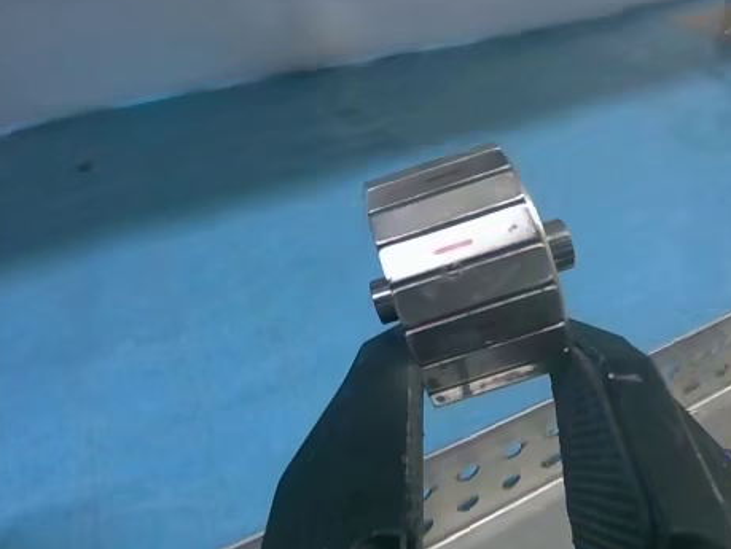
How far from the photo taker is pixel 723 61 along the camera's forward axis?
0.504m

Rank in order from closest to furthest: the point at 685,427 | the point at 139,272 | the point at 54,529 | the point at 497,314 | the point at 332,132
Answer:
1. the point at 685,427
2. the point at 497,314
3. the point at 54,529
4. the point at 139,272
5. the point at 332,132

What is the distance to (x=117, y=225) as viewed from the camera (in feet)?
1.211

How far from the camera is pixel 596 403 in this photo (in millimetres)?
75

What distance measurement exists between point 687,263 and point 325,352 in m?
0.170

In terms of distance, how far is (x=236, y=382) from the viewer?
243 millimetres

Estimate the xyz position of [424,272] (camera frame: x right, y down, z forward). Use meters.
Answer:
(0.008, 0.000, 0.089)

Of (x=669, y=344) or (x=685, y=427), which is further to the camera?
(x=669, y=344)

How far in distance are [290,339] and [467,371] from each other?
173 millimetres

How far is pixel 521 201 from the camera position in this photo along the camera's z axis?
3.51 inches

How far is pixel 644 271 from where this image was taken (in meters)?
0.275

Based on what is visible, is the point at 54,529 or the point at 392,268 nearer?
the point at 392,268

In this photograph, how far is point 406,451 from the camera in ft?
0.228

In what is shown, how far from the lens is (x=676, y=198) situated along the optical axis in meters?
0.322

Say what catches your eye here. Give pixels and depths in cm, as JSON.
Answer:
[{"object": "small silvery faceted metal roller", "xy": [467, 264], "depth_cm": 8.7}]

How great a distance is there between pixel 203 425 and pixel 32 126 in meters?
0.393

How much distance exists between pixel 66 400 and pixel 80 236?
0.143 metres

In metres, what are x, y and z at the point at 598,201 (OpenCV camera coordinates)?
(0.125, -0.040, 0.328)
